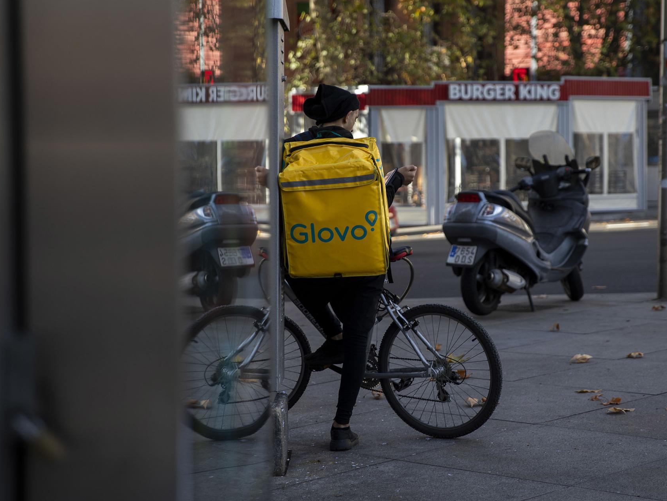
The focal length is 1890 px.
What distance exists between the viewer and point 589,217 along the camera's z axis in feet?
64.4

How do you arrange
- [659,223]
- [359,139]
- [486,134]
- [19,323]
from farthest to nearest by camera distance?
[486,134] > [659,223] > [359,139] > [19,323]

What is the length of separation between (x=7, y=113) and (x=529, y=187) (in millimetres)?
17809

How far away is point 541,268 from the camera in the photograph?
17699 millimetres

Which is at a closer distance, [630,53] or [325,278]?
[325,278]

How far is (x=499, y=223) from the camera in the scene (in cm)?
1700

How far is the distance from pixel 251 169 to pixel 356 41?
155 feet

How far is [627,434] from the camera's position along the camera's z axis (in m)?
9.09

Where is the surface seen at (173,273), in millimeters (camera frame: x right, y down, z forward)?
(-164, 24, 1946)

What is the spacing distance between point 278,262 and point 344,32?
138 feet

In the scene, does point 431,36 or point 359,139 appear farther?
point 431,36

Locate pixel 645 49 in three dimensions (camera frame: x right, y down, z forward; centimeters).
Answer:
(1035, -668, 6273)

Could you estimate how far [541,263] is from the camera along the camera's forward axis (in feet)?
58.2

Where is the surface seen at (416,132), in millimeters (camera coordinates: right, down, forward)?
(2127, -3019, 48382)

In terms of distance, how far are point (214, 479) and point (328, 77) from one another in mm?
46050

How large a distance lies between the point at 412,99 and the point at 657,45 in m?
16.3

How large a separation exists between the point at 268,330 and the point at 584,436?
517cm

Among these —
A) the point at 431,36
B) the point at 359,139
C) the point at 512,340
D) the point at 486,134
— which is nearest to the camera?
the point at 359,139

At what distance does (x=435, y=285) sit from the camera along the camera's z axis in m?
23.1

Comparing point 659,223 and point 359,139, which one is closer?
point 359,139

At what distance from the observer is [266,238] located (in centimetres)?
411

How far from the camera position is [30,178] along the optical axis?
6.16 feet

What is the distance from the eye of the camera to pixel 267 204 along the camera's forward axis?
4439 mm
